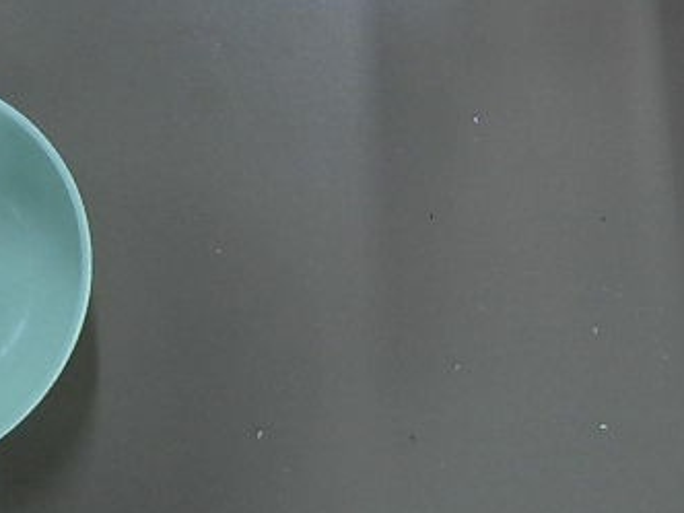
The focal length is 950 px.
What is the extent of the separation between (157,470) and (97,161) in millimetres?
122

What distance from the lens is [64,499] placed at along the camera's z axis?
0.366m

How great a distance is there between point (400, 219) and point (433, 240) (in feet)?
0.051

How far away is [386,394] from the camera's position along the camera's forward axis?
0.376m

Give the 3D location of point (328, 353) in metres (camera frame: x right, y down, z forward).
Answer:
(-0.005, 0.038, 0.376)

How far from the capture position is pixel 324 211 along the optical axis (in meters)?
0.381

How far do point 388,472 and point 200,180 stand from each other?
0.136m

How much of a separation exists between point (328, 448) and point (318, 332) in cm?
4.4

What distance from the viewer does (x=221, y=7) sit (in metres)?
0.386

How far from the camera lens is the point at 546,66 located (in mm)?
390

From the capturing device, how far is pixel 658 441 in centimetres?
37.9

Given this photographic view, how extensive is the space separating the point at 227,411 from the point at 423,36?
17.0 cm

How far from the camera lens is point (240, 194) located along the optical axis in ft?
1.246

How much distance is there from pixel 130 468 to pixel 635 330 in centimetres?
20.4

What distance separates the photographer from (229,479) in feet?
1.214

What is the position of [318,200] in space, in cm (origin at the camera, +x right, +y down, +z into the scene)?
(-0.9, -2.2, 38.1)

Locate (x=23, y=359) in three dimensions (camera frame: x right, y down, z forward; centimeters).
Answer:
(-11.5, 3.7, 34.9)

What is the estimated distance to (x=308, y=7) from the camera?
0.388 m
